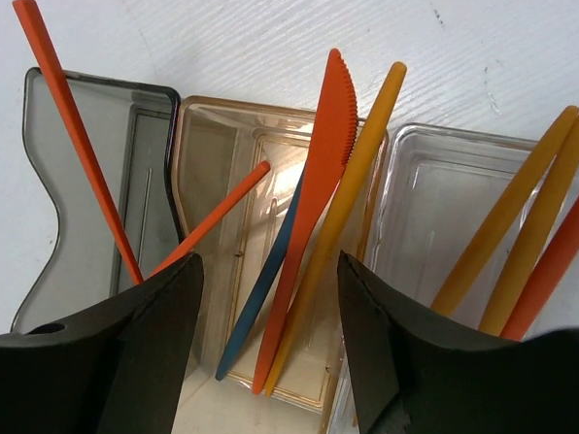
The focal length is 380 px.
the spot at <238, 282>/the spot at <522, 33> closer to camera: The spot at <522, 33>.
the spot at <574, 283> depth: 17.0 centimetres.
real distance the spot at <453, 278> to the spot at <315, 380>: 10.8 centimetres.
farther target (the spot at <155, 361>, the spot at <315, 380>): The spot at <315, 380>.
